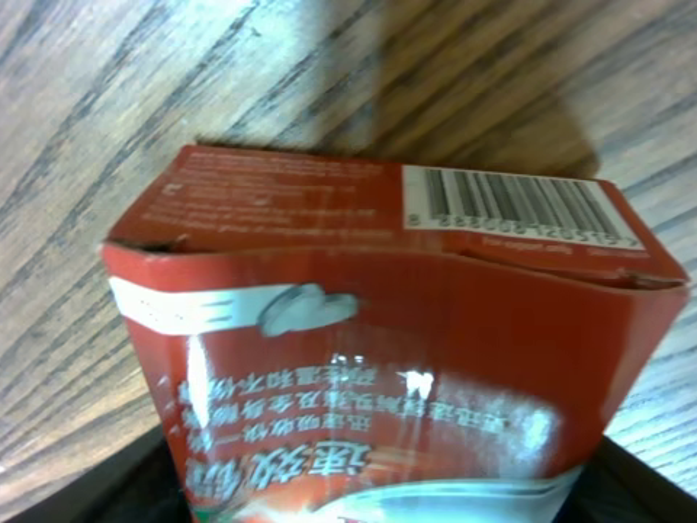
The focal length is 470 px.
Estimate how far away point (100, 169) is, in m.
0.082
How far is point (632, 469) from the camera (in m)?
0.065
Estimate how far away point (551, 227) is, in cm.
6.1
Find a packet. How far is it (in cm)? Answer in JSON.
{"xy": [398, 318], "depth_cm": 5.6}
